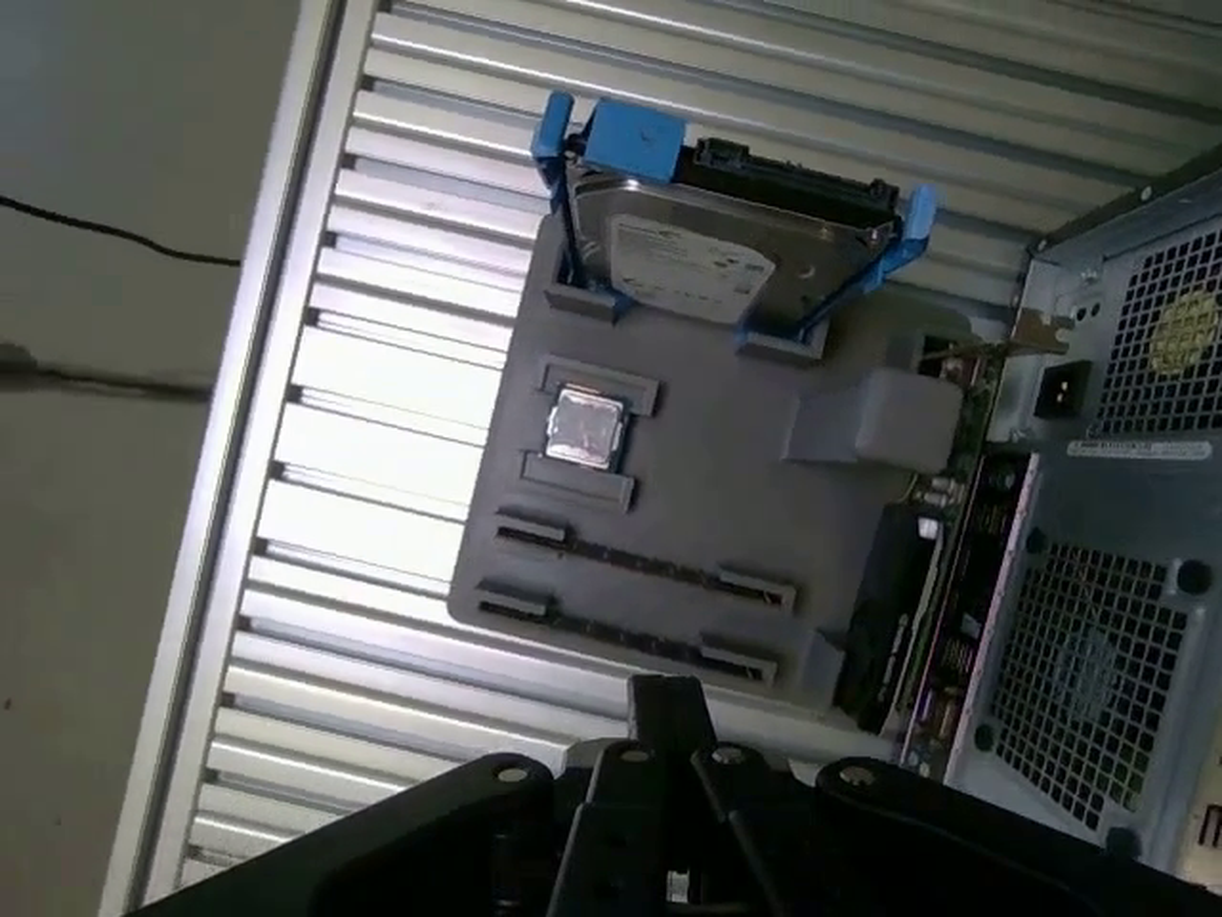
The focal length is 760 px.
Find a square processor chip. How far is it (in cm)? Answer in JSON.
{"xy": [587, 419], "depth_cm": 35.3}
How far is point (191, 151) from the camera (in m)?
1.147
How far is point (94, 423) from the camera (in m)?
1.147
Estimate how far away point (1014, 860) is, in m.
0.086
